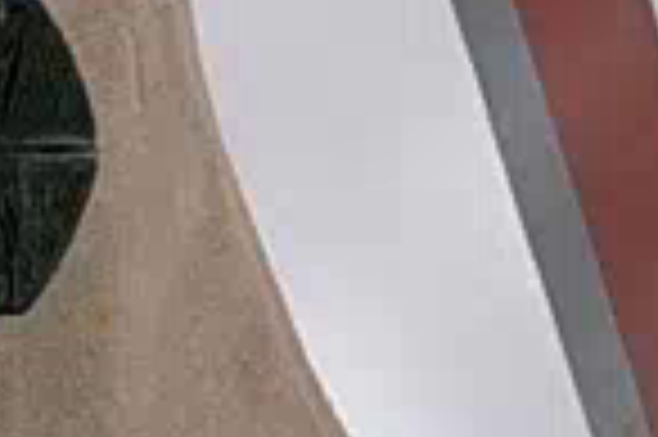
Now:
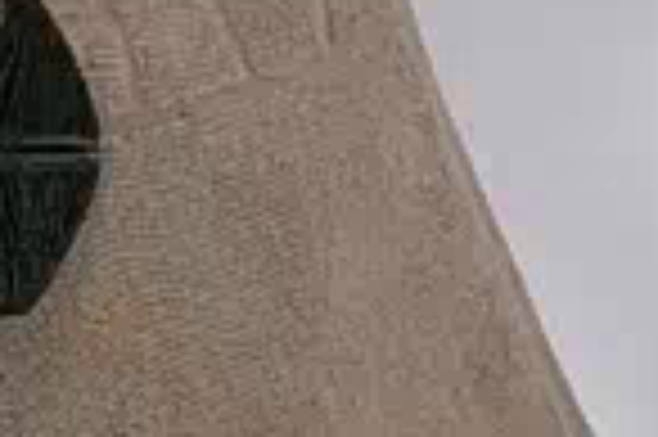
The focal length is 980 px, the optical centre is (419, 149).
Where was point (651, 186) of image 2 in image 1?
[364, 221]
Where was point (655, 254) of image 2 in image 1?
[362, 279]
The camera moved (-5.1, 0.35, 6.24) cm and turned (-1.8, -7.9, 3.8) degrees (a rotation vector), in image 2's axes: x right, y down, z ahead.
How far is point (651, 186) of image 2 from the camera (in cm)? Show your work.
Same point in image 1: (364, 221)
Lens distortion: small
Corrected for the turn = (364, 221) rotated by (1.8, 7.9, -3.8) degrees = (503, 189)
Disparity in x = 503 - 651 = -148 px
Pixels from centre = 503 - 419 = 84 px
Depth = (focal length * move right - pixels from centre * move ahead) / disparity = (980 * (-5.1) - 84 * 6.24) / (-148) = (-4998 - 524.16) / (-148) = -5522.16 / (-148) = 37.3 cm
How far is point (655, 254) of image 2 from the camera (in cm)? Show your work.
Same point in image 1: (362, 279)
Lens distortion: small
Corrected for the turn = (362, 279) rotated by (1.8, 7.9, -3.8) degrees = (505, 247)
Disparity in x = 505 - 655 = -150 px
Pixels from centre = 505 - 419 = 86 px
Depth = (focal length * move right - pixels from centre * move ahead) / disparity = (980 * (-5.1) - 86 * 6.24) / (-150) = (-4998 - 536.64) / (-150) = -5534.64 / (-150) = 36.9 cm
